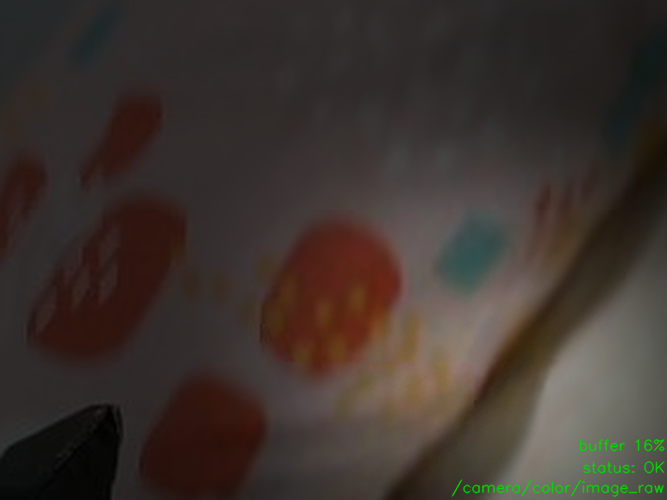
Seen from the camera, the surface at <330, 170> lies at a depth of 9 inches.
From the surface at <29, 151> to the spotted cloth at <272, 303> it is 5 inches.
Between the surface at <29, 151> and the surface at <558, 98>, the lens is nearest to the surface at <558, 98>.
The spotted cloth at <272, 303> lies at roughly 9 inches from the camera.
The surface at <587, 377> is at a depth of 9 inches.
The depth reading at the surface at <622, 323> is 9 inches.
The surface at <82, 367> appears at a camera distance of 9 inches.
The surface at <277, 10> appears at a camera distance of 9 inches.
